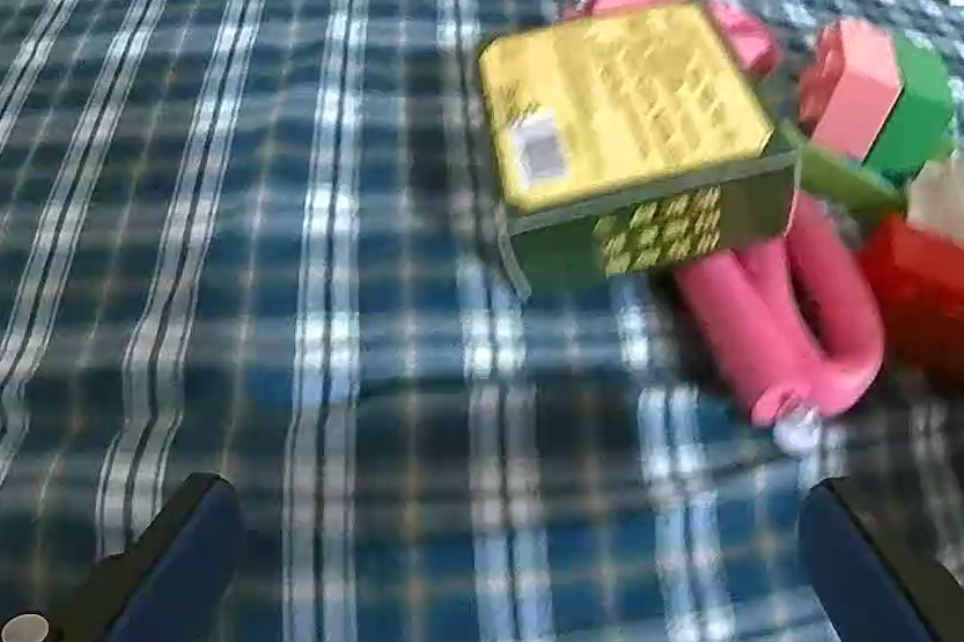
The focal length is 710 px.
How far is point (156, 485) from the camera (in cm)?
12.4
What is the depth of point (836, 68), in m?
0.19
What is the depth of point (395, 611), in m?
0.12
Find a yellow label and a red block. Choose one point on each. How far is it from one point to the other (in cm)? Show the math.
Yellow label: pixel (634, 96), depth ~ 15.9 cm
Red block: pixel (936, 289), depth ~ 16.0 cm
Difference across the image ~ 9.2 cm
Depth difference = 16.0 - 15.9 = 0.1 cm
Total distance = sqrt(difference across the image**2 + depth difference**2) = sqrt(9.2**2 + 0.1**2) = 9.2 cm
